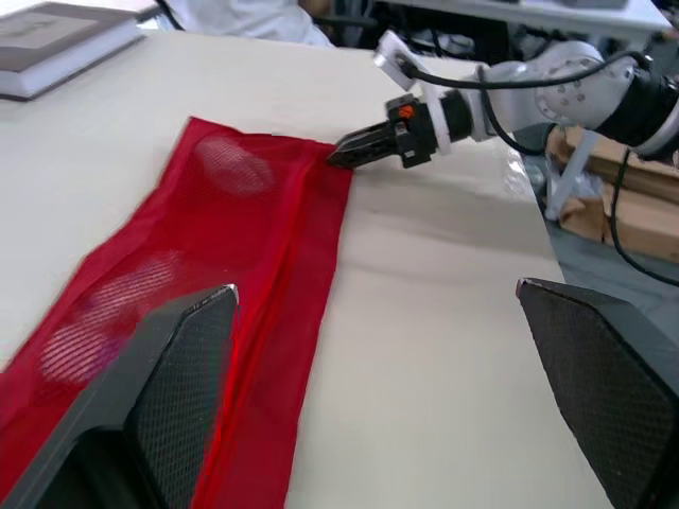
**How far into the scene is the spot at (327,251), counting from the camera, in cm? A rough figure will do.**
33 centimetres

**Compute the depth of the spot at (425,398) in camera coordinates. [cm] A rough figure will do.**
25 centimetres

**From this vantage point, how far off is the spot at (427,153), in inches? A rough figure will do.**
14 inches

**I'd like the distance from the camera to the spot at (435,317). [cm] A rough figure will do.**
29 centimetres

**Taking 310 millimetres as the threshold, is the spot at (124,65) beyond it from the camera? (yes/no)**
yes

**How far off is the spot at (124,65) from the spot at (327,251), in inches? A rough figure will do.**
18 inches

